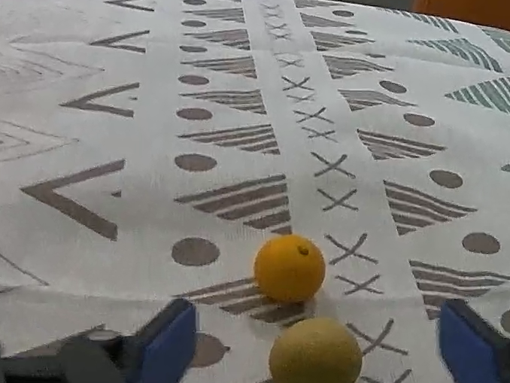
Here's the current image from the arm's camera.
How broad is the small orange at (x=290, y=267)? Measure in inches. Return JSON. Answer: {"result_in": 1.0}
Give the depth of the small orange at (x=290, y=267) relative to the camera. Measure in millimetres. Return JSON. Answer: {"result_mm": 194}
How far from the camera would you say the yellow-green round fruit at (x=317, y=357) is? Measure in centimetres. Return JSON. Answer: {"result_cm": 16.0}
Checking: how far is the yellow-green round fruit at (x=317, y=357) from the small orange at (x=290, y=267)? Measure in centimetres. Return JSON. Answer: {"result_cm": 4.1}
